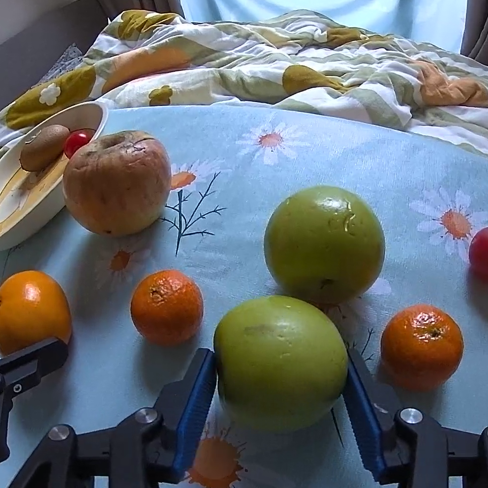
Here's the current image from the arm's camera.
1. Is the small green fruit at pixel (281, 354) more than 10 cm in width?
no
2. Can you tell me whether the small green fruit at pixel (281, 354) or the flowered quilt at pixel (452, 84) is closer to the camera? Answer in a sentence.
The small green fruit is the nearer one.
